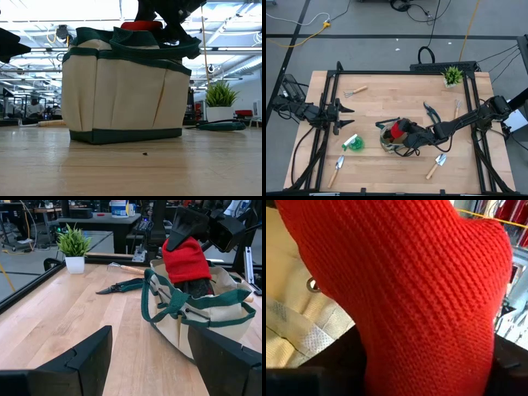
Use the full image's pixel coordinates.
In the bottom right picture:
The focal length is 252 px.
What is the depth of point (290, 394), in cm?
3.5
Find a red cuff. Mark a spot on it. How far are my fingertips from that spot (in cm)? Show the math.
Where the fingertips would meet: pixel (410, 316), depth ≈ 10.9 cm
Red cuff: pixel (392, 248), depth ≈ 5.9 cm
Forward = object depth - fingertip depth = 5.9 - 10.9 = -5.0 cm
Right of the fingertips ≈ -0.9 cm
Down from the fingertips ≈ -2.4 cm
Total distance = sqrt(forward^2 + right^2 + down^2) = sqrt((-5.0)^2 + (-0.9)^2 + (-2.4)^2) = 5.6 cm
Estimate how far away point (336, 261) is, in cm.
6.5
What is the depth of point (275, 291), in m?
0.141
